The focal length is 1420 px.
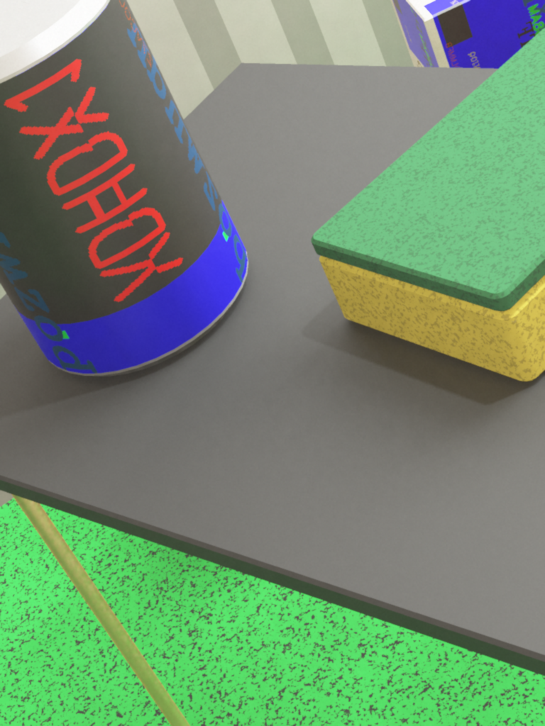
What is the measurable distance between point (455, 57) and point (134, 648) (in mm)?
304

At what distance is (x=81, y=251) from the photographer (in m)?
0.410

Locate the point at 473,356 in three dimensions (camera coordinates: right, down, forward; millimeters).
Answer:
(54, -2, 380)

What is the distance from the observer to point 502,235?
14.61 inches

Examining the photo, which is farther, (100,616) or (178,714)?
(178,714)

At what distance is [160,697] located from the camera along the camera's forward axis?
0.558 meters

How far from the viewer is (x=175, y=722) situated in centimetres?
56.7

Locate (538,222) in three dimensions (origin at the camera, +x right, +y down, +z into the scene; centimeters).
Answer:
(6.9, -3.6, 36.9)

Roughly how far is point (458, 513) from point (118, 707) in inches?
15.27

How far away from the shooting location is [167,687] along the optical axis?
69.0cm

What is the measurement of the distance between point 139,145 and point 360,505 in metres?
0.123

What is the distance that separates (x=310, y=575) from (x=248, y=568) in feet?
0.073

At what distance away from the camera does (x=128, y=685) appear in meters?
0.700

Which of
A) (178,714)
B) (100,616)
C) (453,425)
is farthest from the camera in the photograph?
(178,714)

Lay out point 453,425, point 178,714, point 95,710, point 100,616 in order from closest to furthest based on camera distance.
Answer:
point 453,425
point 100,616
point 178,714
point 95,710

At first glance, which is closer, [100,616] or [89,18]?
[89,18]

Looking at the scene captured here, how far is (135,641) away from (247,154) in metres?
0.301

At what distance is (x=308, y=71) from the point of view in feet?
1.817

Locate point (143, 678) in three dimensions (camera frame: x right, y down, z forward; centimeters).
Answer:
(-5.0, 12.2, 55.0)

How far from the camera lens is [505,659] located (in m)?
0.316

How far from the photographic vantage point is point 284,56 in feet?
2.940

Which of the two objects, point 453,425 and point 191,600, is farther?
point 191,600

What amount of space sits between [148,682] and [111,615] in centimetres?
3.9
